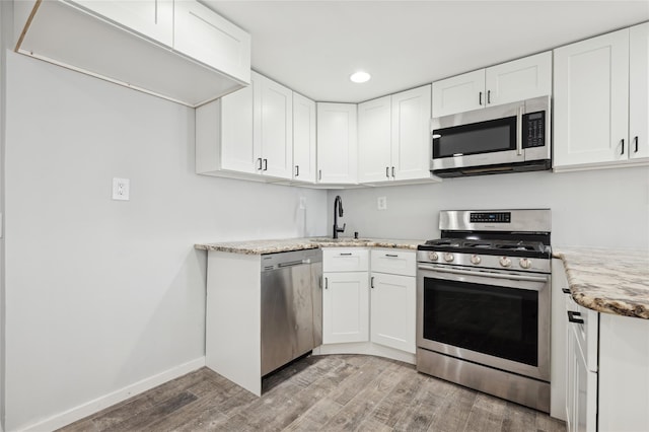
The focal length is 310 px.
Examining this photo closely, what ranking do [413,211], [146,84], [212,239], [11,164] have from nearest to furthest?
[11,164] < [146,84] < [212,239] < [413,211]

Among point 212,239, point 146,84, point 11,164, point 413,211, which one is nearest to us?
point 11,164

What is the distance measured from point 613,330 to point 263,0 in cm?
194

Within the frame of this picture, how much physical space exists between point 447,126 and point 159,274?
2.39m

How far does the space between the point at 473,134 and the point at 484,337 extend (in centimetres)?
144

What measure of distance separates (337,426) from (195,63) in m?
2.07

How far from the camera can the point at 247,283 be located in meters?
2.04

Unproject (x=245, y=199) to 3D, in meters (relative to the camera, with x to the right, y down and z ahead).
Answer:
(-0.69, -0.15, 2.69)

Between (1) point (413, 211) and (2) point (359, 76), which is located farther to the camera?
(1) point (413, 211)

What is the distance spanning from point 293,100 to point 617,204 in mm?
2511

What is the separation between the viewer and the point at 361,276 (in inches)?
101

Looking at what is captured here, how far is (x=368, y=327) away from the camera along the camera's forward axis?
8.39ft

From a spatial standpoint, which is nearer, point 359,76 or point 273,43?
point 273,43

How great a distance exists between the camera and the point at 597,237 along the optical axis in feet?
6.95

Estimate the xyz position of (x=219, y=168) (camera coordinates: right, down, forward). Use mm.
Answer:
(-728, -327, 2135)

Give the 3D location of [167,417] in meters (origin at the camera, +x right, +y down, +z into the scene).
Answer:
(-0.89, 1.14, 1.75)

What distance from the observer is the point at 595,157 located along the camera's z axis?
75.3 inches

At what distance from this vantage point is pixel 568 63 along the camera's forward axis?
1.99m

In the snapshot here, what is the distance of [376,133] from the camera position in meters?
2.88

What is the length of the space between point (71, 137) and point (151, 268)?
2.94 feet

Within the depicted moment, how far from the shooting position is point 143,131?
2.02 metres

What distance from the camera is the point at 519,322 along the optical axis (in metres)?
1.89
